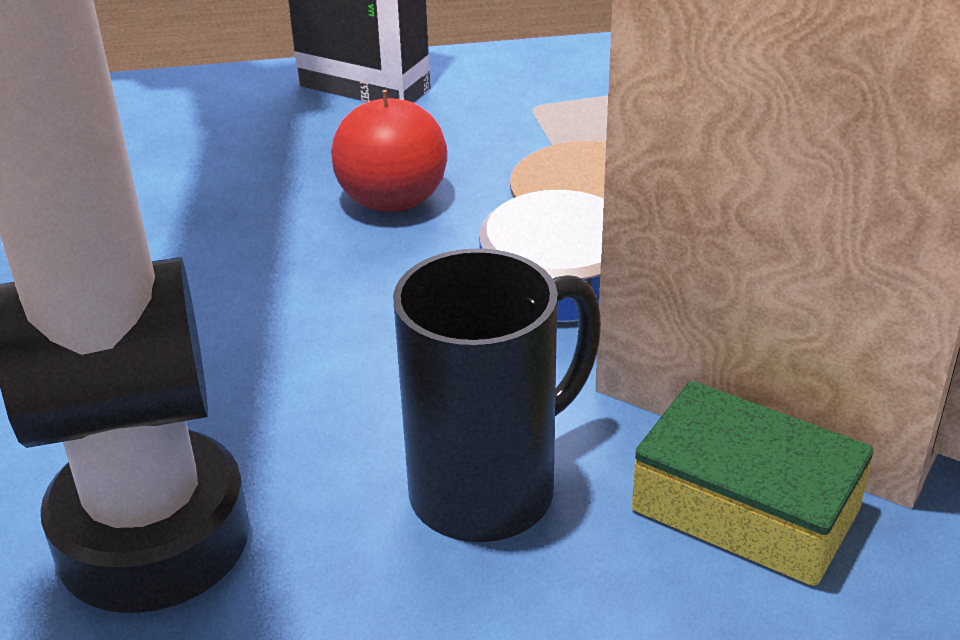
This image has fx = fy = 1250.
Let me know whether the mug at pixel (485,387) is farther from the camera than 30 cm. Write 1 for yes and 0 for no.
1
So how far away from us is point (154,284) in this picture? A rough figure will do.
46 cm.
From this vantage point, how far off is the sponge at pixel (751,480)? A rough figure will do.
51 cm.
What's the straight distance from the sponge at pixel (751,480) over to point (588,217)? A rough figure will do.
21 cm.
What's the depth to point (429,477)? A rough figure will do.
52 cm.
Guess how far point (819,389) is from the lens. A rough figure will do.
54 cm.
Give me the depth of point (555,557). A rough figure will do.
53 cm.
